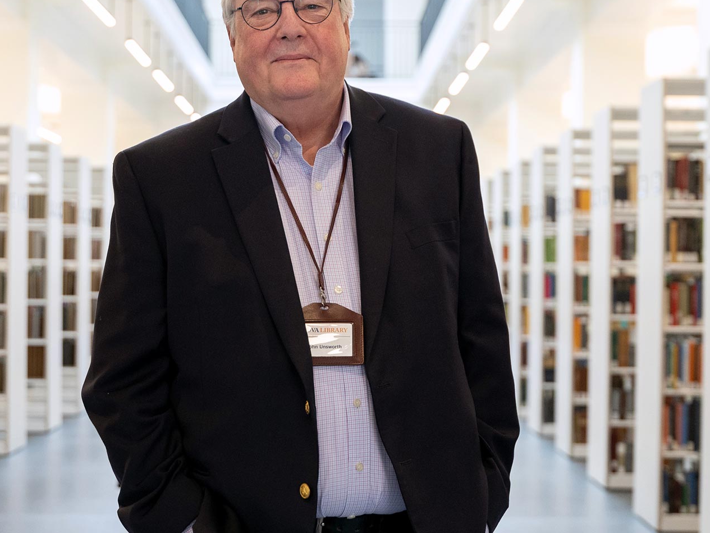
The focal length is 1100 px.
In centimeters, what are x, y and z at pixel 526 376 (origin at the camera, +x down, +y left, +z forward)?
(108, -168, 1093)

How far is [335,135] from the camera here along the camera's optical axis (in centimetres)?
176

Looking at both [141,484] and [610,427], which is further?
[610,427]

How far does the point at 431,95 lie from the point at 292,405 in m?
18.3

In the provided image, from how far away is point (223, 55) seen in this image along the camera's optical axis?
23393 mm

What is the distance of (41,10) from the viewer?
12.2 m

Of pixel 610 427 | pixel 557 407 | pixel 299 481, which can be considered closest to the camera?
pixel 299 481

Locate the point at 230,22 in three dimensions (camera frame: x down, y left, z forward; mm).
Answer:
(-379, 193, 1707)

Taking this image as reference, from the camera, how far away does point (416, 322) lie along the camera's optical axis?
5.43 feet

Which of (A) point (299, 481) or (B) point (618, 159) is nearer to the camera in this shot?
(A) point (299, 481)

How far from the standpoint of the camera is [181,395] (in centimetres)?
167

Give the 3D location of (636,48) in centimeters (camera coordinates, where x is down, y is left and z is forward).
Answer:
(-237, -307, 1219)

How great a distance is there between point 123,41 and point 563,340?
7962 millimetres

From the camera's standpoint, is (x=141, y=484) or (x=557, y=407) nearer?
(x=141, y=484)

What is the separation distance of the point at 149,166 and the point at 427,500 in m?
0.66

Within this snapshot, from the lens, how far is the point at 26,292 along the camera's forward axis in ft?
30.5

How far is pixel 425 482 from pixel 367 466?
9 centimetres

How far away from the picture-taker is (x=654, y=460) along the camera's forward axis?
622 centimetres

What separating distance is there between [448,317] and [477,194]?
9.8 inches

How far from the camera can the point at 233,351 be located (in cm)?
160

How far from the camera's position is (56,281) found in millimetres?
9886

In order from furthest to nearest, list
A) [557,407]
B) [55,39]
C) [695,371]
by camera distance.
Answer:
[55,39] → [557,407] → [695,371]

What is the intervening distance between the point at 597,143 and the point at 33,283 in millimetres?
5160
